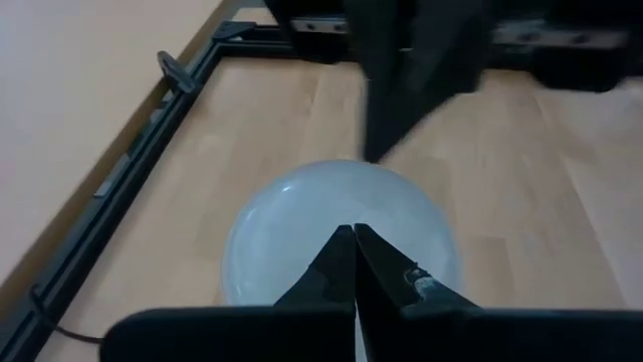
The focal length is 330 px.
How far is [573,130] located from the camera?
0.395 m

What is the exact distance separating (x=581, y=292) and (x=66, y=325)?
1.436 ft

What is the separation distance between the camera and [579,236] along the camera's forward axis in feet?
1.004

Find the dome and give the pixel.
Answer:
(301, 231)

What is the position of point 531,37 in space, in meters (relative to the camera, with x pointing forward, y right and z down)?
(0.157, 0.101, -0.071)

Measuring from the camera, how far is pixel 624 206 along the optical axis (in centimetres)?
32.5

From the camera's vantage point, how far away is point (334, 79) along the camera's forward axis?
0.474 metres

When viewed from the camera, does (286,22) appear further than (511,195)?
No

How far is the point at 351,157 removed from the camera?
1.244 feet

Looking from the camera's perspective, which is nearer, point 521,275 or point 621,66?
point 621,66

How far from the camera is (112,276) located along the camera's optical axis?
0.298 m

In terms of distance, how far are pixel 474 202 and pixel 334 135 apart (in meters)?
0.177

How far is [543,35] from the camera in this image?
0.508 ft

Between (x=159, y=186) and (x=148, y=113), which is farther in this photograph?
(x=148, y=113)

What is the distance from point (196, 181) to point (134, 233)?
8.1cm

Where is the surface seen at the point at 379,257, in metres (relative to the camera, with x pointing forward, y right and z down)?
(0.080, 0.014, 0.018)

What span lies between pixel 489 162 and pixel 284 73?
30.8 centimetres

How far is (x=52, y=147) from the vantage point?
15.86 inches
